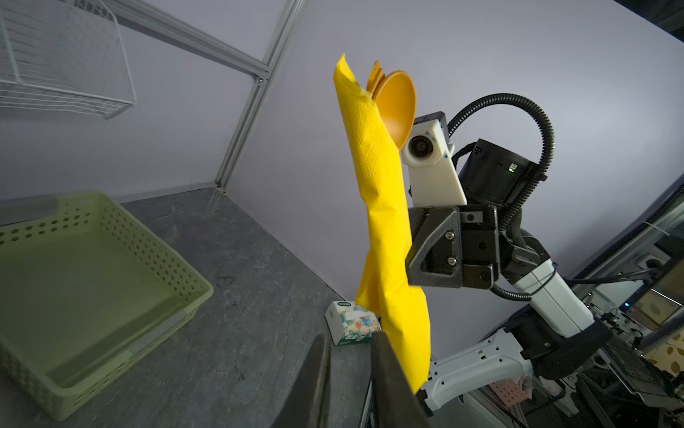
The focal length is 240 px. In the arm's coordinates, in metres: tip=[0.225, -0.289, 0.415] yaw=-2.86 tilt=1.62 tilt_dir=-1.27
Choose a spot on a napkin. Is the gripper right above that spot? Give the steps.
Napkin: at (381, 193)
Spot straight below the gripper: below the image
Offset right in the image ≈ -0.002 m
Offset up in the image ≈ 0.061 m
Image right, in the arm's axes = (cos(yaw), sin(yaw)) = (cos(-2.86), sin(-2.86)) = (-0.961, -0.278)
Image up, in the arm's axes = (-sin(yaw), cos(yaw)) = (0.278, -0.961)
Move = offset right × image right + offset up × image up = -0.002 × (-0.961, -0.278) + 0.061 × (0.278, -0.961) = (0.019, -0.058) m
Goal = tip + move = (0.225, -0.289) + (0.019, -0.058) = (0.244, -0.347) m
Length of the move = √(0.019² + (-0.058)²) = 0.061 m
Lined up (within 0.02 m)? 0.061 ≥ 0.02, so no
